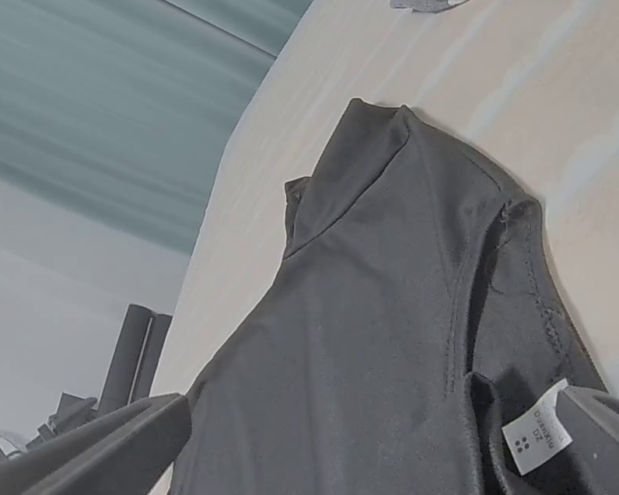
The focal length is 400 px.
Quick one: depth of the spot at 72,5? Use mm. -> 1430 millimeters
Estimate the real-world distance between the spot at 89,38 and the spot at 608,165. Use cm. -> 202.2 centimeters
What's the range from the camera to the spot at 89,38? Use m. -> 1.561 meters
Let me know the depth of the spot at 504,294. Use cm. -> 15.4 centimeters
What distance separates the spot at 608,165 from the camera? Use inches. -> 4.9 inches
